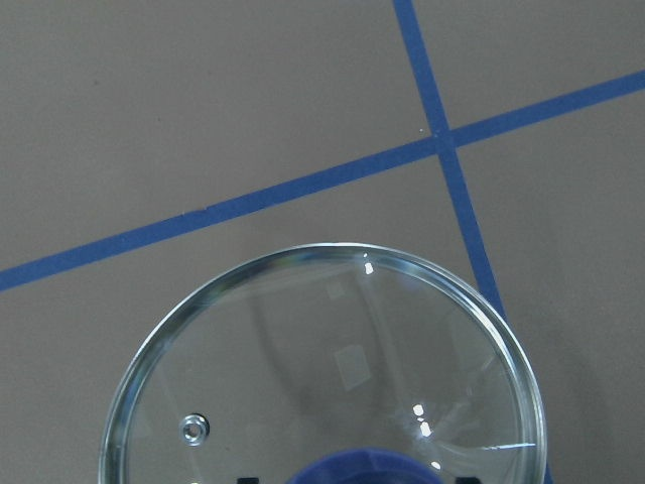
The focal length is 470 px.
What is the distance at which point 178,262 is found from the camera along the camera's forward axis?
0.248m

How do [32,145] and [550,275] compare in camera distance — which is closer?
[32,145]

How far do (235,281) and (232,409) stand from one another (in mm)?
64

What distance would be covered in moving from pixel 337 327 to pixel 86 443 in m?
0.150

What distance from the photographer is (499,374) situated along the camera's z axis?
0.223 m

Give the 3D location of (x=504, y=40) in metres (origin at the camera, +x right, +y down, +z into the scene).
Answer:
(0.098, -0.110, 0.252)

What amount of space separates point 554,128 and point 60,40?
265mm

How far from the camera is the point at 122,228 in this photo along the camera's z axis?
0.804 feet

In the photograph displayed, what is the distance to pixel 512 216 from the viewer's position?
257 millimetres

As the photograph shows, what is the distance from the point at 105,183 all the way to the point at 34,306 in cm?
7.5

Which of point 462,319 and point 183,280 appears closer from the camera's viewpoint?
point 462,319

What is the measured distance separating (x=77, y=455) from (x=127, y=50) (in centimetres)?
21.5

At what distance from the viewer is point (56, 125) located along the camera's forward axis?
240 millimetres

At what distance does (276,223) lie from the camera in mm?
250

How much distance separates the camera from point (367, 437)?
0.234 meters

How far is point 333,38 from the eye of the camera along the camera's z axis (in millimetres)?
247

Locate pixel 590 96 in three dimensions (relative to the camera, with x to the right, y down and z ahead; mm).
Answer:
(147, -81, 257)

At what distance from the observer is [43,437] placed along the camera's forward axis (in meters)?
0.248

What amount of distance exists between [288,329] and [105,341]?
0.100 metres

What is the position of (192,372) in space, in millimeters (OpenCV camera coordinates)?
(-61, 61, 222)
